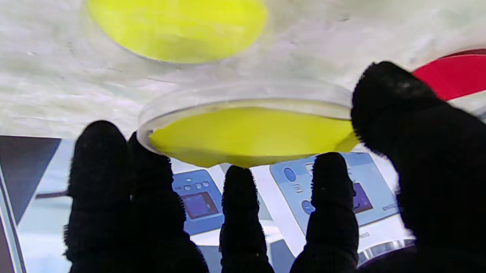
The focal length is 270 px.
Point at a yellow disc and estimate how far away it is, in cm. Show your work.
Position in the image: (181, 15)
Edge pixels: (89, 12), (266, 18)
Apparent size = sqrt((266 - 89)**2 + (18 - 12)**2) = 177 px
Real size ~ 8.4 cm
Depth = focal length * real size / apparent size = 270 * 8.4 / 177 = 12.8 cm
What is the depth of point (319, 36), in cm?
15.5
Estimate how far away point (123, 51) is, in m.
0.155
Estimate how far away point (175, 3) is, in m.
0.121
